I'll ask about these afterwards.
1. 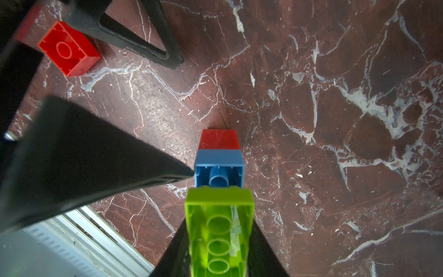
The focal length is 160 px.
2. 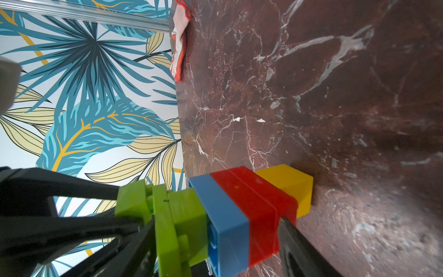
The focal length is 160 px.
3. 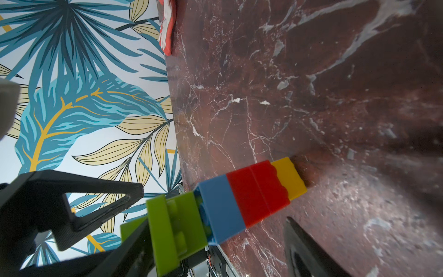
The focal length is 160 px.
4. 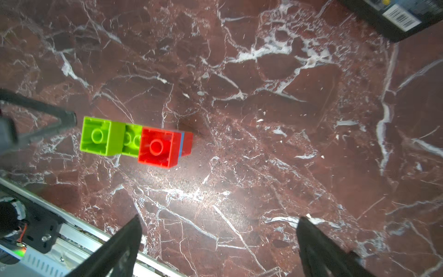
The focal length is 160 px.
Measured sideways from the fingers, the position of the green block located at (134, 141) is 8.9cm to the left.
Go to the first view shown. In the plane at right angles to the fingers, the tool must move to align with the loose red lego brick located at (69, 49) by 14.0cm to the left and 9.1cm up.
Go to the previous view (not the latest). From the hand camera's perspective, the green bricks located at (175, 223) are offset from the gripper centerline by 1.1cm up.
